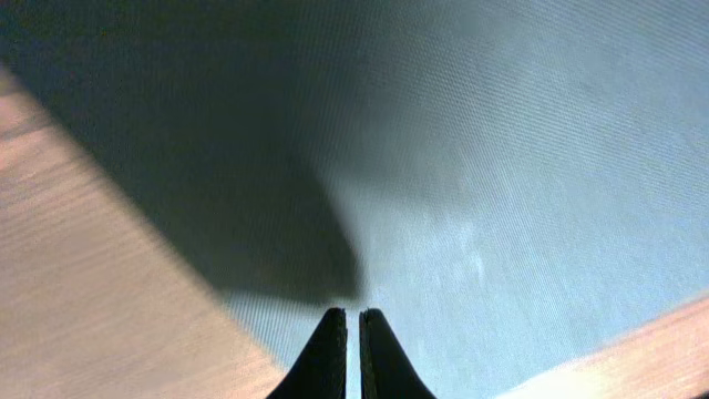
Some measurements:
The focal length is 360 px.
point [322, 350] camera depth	6.9 cm
